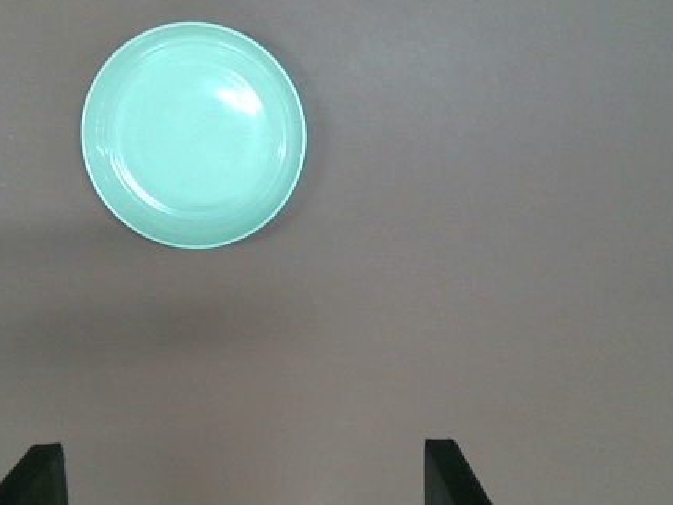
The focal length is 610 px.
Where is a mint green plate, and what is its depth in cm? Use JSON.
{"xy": [192, 114], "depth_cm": 55.4}
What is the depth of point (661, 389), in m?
0.603
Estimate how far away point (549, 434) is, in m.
0.609
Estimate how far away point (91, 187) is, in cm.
56.8
